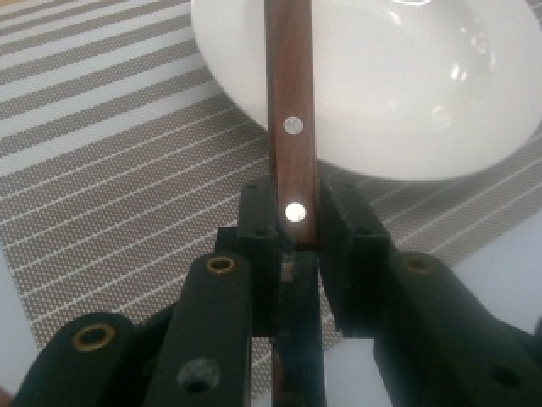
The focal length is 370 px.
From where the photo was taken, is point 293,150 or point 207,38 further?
point 207,38

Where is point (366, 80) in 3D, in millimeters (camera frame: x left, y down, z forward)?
(-60, -77, 231)

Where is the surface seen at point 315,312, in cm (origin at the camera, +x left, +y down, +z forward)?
(-1.2, 2.8, 9.6)

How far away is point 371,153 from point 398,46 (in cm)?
10.5

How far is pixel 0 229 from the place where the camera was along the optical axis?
0.17 metres

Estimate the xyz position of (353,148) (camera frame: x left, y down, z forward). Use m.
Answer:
(-0.040, -0.027, 0.183)

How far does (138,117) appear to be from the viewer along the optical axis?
0.20 m

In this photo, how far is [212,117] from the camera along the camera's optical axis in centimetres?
21.2

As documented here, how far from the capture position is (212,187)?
195 millimetres

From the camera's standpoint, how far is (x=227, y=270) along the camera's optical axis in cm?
7.0

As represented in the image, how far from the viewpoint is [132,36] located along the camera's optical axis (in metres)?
0.23

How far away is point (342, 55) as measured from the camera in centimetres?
23.9

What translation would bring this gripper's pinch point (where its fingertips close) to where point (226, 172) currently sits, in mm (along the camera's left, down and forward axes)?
(31, -19, 88)

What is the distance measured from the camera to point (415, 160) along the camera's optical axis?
0.603 feet

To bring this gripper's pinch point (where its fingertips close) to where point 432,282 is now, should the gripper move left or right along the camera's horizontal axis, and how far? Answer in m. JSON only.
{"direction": "right", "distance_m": 0.022}

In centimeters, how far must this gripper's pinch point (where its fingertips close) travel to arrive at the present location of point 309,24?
5.9

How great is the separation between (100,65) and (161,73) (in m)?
0.04

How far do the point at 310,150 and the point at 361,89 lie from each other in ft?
0.47

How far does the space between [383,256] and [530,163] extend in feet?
0.71

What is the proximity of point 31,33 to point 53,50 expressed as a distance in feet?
0.07

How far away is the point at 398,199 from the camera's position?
0.21 meters

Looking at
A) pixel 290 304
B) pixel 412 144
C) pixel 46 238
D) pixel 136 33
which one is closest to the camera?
pixel 290 304

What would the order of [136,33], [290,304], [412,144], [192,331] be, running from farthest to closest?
1. [136,33]
2. [412,144]
3. [290,304]
4. [192,331]

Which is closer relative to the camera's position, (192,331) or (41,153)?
(192,331)

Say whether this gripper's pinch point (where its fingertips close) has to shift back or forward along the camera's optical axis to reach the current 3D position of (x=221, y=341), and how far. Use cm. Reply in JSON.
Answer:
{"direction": "back", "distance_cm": 5.8}

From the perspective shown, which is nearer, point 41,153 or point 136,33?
point 41,153
